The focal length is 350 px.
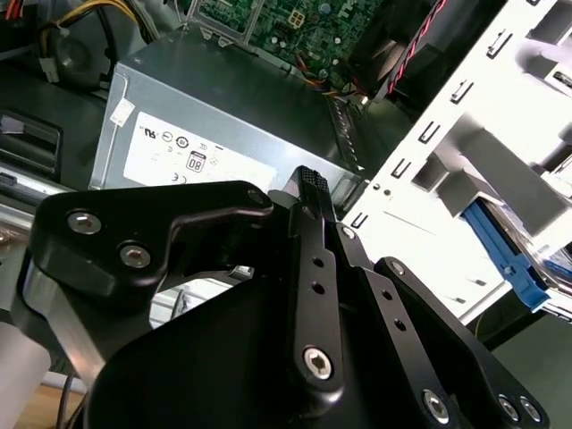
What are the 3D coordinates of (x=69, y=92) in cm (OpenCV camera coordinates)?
(-19.2, -10.7, 31.1)

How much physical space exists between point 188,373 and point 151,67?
0.545 feet

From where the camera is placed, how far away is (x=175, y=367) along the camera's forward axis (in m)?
0.06

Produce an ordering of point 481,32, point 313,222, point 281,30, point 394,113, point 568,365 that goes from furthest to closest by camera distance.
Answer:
point 568,365 → point 281,30 → point 394,113 → point 481,32 → point 313,222

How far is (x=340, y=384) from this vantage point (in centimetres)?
6.2

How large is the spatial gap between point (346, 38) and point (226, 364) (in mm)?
286

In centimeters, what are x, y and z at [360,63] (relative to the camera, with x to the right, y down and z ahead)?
(5.0, -9.8, 23.2)

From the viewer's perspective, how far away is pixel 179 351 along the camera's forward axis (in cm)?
6.3

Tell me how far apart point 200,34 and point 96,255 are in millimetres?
248

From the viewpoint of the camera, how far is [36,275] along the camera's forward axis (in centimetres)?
7.1

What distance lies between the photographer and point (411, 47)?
0.499ft

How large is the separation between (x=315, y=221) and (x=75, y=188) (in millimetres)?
172

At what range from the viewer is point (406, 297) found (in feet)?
0.36

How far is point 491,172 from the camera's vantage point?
0.31m

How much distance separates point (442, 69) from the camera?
6.42 inches

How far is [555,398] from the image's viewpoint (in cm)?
160.2

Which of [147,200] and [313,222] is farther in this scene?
[313,222]

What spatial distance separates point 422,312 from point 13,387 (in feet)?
1.43

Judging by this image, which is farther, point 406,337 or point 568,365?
point 568,365

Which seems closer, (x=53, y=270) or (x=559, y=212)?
(x=53, y=270)

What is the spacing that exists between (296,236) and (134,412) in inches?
2.44

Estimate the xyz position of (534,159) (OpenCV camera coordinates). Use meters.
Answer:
(0.258, -0.055, 0.361)

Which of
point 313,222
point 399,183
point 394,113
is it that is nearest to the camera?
point 313,222
